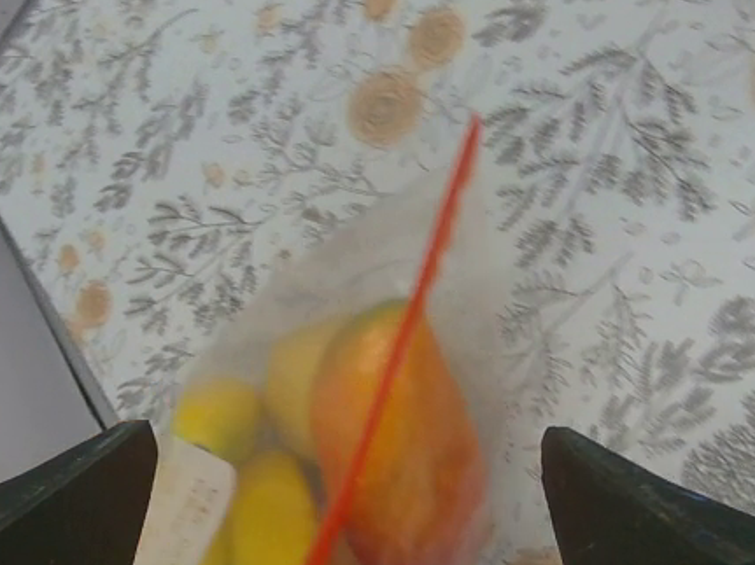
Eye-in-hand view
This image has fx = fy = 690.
Suppose the yellow fruit at 216,418 gets flicked horizontally so it leaves the picture as soon as possible. Does it go right or left?

Left.

Which vertical edge of the picture, right or left, is nearest to the yellow fruit at 216,418?

Left.

